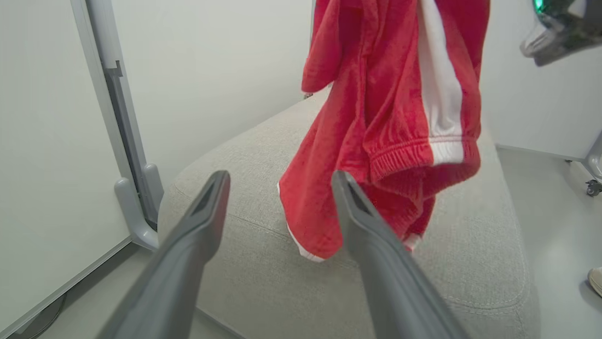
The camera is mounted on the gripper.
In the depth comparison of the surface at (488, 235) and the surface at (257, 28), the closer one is the surface at (488, 235).
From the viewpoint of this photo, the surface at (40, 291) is 501 mm away.
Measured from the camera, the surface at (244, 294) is 385 mm away.
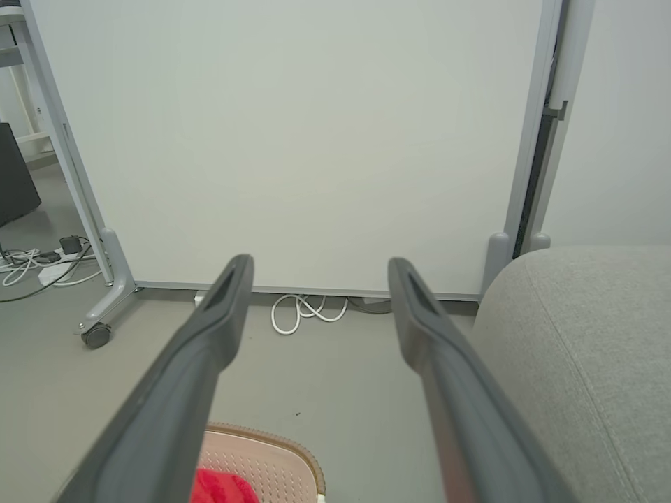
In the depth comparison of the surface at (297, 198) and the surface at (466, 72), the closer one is the surface at (466, 72).
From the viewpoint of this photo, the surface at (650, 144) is 608 mm away.
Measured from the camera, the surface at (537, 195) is 691 mm away.
